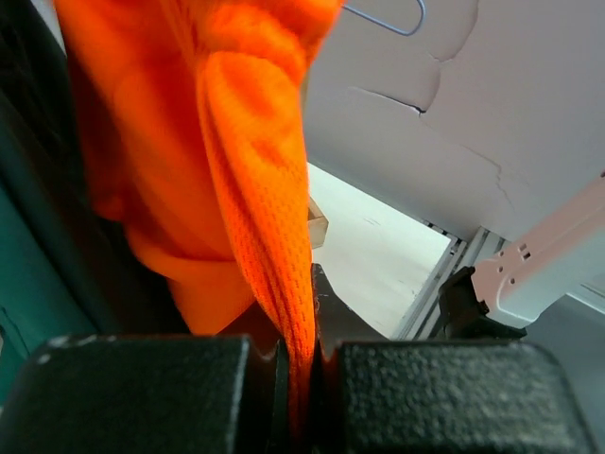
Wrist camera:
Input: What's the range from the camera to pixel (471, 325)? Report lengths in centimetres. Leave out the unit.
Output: 36.1
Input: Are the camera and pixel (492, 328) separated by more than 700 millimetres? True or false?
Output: False.
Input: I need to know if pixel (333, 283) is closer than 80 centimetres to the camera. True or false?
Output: True.
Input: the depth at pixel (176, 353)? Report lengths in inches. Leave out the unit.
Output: 1.3
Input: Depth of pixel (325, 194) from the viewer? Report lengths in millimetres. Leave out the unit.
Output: 693
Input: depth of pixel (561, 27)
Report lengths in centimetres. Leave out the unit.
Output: 47.0
